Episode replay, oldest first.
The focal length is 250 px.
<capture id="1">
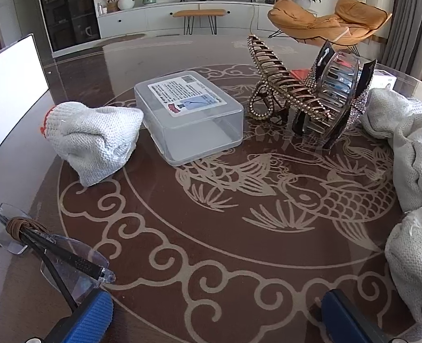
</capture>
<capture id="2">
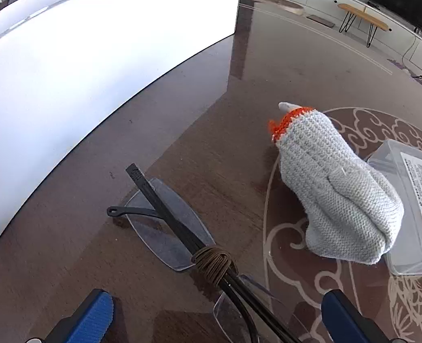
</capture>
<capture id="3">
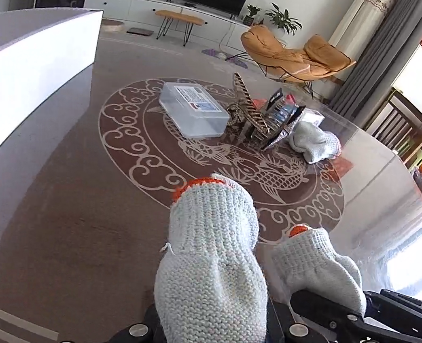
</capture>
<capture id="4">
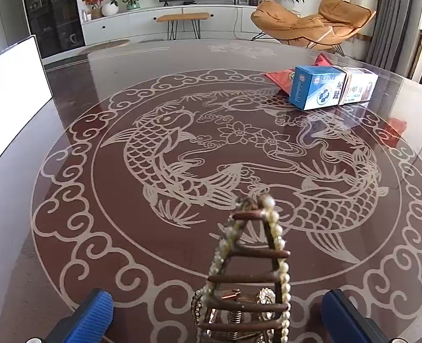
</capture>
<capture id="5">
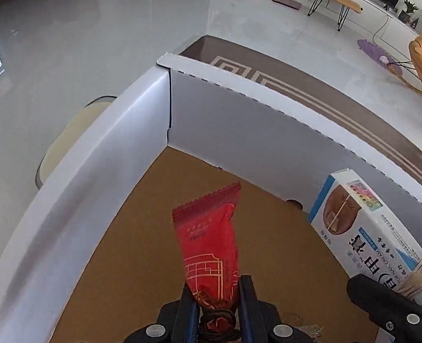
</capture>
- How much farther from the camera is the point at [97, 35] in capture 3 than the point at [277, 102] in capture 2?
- 152 mm.
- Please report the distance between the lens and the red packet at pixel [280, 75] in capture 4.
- 256 mm.
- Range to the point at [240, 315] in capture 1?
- 98 mm.
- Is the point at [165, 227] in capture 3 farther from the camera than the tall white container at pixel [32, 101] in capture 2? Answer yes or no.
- Yes.
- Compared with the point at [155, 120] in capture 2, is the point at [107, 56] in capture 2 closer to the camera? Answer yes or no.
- Yes.
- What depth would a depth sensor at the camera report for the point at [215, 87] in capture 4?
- 271 mm.
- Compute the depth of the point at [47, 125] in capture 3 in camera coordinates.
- 233 mm.
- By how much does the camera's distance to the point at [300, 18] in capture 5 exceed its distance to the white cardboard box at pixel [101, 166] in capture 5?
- 1631 mm.
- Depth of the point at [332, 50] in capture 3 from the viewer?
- 1821 mm.
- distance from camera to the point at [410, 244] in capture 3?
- 329 mm.
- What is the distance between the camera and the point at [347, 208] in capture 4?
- 146 mm.
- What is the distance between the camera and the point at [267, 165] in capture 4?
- 174 mm.
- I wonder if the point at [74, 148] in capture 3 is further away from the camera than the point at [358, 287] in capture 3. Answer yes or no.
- Yes.
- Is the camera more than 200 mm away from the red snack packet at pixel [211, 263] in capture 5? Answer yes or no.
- No.
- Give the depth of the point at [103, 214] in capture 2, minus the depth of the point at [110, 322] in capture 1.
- 29 mm.
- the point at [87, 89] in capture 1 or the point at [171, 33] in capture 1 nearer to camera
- The point at [87, 89] in capture 1.
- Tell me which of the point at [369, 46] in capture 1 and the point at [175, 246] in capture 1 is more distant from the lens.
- The point at [369, 46] in capture 1.
